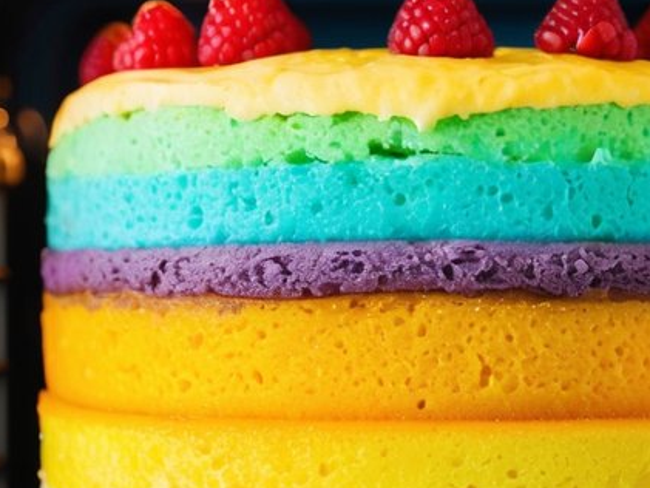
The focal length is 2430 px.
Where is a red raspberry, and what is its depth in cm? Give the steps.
Location: (440, 23)
Edge pixels: (394, 19), (493, 34)
Span in the image = √((493 - 394)² + (34 - 19)²) = 100 px
True span ≈ 2.7 cm
Depth = focal length × true span / span in the image = 2430 × 2.7 / 100 = 65.6 cm
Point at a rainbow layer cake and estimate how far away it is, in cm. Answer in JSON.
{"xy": [420, 399], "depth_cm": 64.5}
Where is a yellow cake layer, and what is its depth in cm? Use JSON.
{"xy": [423, 473], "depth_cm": 63.4}
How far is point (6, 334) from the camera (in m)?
0.861
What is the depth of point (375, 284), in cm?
64.6
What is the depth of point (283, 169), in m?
0.650
